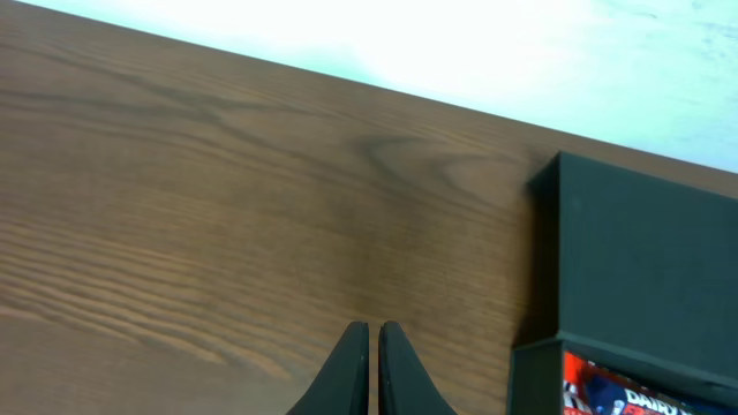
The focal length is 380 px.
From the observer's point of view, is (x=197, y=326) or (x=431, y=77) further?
(x=431, y=77)

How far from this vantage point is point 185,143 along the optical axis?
413 mm

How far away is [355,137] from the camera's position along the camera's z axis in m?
0.44

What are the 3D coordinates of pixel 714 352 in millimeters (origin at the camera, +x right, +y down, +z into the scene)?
(267, 112, 289)

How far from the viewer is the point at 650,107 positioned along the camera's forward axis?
0.46 metres

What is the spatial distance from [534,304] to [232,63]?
452 mm

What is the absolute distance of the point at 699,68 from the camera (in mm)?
411

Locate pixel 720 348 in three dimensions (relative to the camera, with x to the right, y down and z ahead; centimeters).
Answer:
(27.2, 11.0, 29.0)

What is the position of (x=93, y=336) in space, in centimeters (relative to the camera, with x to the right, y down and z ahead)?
(-23.9, 11.0, 31.9)

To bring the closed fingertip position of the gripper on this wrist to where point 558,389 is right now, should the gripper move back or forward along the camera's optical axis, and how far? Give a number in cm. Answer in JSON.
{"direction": "forward", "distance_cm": 17.1}

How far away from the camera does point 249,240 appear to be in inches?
14.63

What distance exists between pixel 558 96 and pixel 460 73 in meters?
0.13

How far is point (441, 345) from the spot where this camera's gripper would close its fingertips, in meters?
0.28

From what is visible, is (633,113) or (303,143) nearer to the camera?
(303,143)

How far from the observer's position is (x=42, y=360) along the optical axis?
1.007ft

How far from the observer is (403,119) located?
463 millimetres

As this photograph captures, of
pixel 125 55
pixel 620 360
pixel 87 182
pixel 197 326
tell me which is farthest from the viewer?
pixel 125 55

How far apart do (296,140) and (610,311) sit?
0.35 metres

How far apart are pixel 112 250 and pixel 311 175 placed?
0.672 feet

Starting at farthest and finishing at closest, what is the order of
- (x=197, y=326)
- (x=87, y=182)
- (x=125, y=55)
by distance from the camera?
1. (x=125, y=55)
2. (x=87, y=182)
3. (x=197, y=326)

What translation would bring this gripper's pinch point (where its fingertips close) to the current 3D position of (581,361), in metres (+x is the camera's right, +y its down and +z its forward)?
(0.167, 0.087, 0.197)

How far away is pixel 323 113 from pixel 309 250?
0.18m

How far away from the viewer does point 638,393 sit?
287 mm

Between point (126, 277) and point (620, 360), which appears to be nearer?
point (620, 360)

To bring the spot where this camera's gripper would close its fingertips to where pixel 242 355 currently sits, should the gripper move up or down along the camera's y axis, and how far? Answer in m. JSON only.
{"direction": "down", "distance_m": 0.095}

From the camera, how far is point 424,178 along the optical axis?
0.43 m

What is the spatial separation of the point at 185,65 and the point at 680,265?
1.862ft
